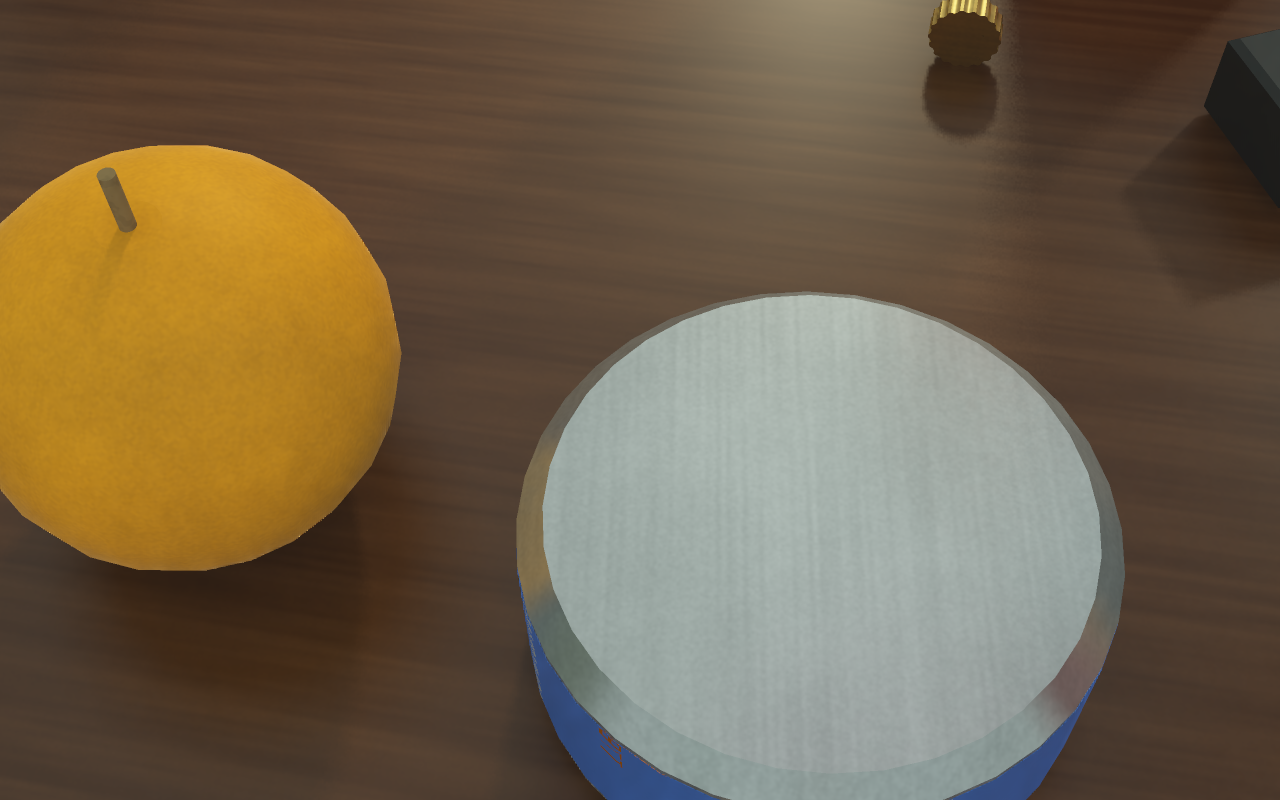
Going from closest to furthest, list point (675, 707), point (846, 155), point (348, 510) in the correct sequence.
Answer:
point (675, 707)
point (348, 510)
point (846, 155)

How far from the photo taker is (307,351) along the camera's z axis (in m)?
0.219

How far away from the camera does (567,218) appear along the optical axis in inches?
11.71

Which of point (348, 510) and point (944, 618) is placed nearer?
point (944, 618)

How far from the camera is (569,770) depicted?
0.765 ft

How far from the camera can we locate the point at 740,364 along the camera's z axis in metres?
0.233

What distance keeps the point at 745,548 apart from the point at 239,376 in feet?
0.239

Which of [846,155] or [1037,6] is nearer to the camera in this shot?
[846,155]

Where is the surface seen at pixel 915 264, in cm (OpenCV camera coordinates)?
(5.1, -2.5, 28.9)

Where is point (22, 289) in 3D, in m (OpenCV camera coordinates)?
(-0.084, -0.015, 0.215)

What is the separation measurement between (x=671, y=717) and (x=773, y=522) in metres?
0.032

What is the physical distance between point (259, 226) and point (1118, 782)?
148mm

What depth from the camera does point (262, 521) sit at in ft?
0.741

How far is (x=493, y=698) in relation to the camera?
0.240m

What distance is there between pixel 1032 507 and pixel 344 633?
0.107m

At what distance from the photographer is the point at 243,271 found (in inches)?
8.51

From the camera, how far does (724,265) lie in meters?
0.290

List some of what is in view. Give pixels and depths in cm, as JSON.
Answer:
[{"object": "can", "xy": [815, 560], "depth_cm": 21.3}]
